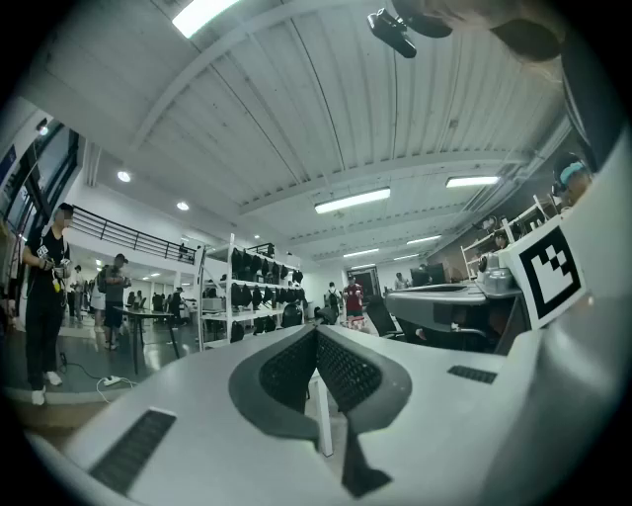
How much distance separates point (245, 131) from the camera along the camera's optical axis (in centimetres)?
132.6

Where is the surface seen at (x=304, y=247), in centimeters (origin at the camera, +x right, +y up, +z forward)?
(-37.3, 15.5, 505.6)

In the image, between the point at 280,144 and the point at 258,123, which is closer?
the point at 258,123

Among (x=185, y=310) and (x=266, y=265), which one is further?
(x=185, y=310)

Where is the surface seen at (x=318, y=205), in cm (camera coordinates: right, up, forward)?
(4.7, 76.5, 235.7)

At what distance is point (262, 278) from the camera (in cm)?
239.3

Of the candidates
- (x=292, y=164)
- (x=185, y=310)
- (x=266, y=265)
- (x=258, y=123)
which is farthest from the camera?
(x=185, y=310)

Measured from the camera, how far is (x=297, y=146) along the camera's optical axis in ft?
5.403

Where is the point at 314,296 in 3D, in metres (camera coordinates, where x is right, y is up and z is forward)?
(-0.044, -1.862, 6.026)

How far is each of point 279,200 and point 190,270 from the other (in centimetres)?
747.1

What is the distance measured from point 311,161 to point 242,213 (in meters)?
1.576

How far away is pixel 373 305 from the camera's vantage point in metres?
2.111

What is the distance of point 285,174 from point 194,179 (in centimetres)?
143.4

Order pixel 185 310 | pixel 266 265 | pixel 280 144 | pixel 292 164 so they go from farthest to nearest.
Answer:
pixel 185 310 → pixel 266 265 → pixel 292 164 → pixel 280 144

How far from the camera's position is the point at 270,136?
57.26 inches

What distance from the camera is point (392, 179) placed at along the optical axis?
232.2 centimetres

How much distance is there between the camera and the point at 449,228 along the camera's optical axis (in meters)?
4.452

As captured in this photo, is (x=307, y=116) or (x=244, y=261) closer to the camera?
(x=307, y=116)

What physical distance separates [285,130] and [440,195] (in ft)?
11.617

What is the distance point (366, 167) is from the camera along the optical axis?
200.1 cm

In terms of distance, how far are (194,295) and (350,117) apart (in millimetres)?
9116

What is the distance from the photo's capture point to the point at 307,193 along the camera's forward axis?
89.54 inches

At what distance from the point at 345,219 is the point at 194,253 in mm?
8202
